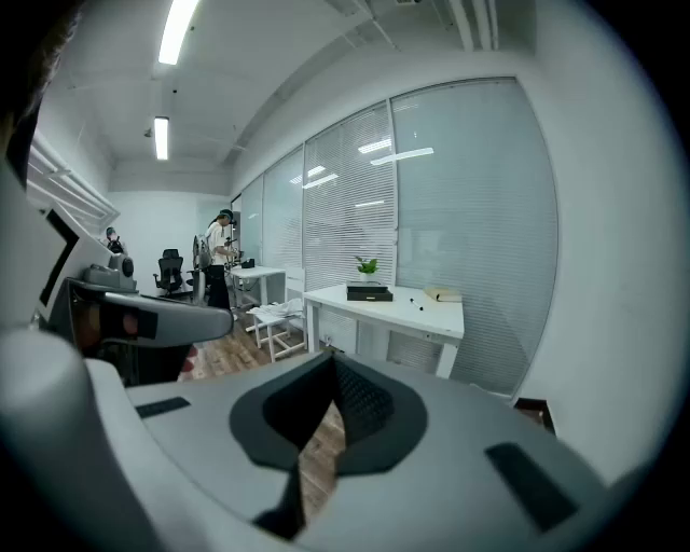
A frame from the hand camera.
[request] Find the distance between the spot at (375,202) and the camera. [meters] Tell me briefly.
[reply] The spot at (375,202) lies at roughly 1.242 m from the camera.
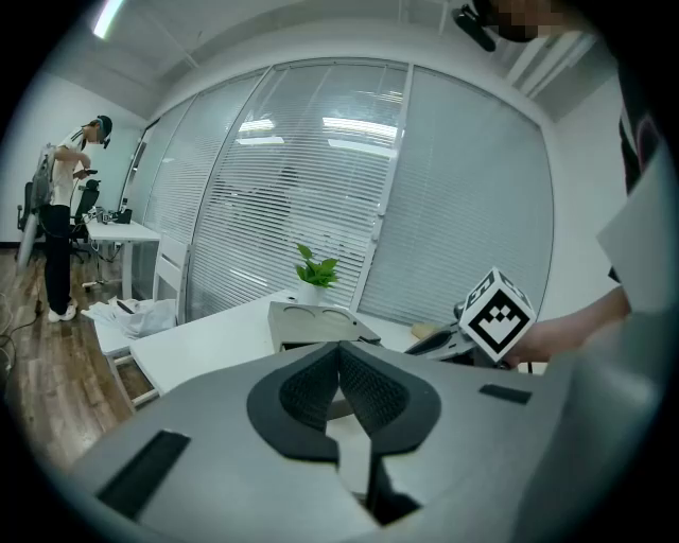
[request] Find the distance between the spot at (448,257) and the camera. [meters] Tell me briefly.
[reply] The spot at (448,257) lies at roughly 0.622 m from the camera.
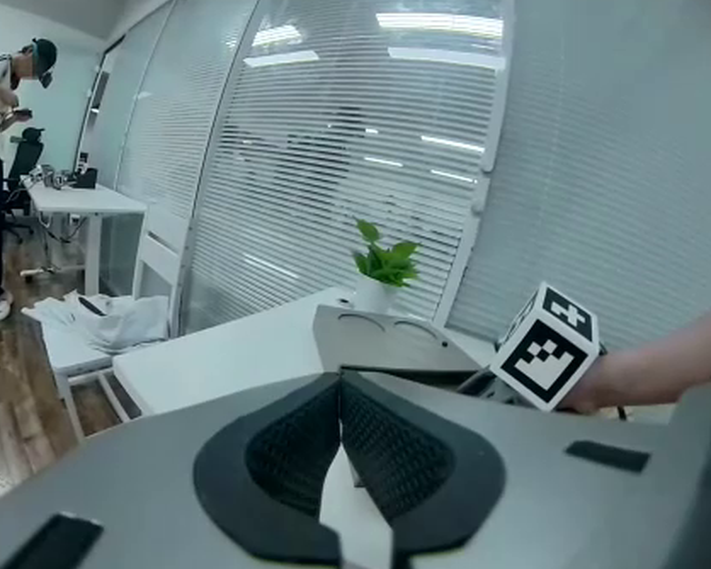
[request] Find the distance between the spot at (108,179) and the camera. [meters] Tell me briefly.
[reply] The spot at (108,179) lies at roughly 1.328 m from the camera.
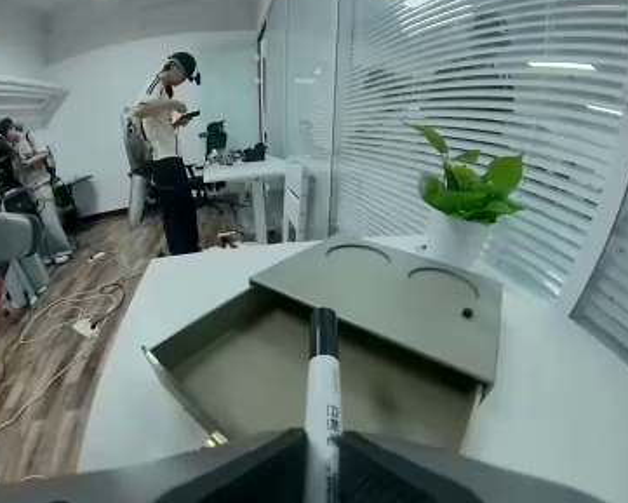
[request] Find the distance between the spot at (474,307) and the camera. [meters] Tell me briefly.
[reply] The spot at (474,307) lies at roughly 0.231 m from the camera.
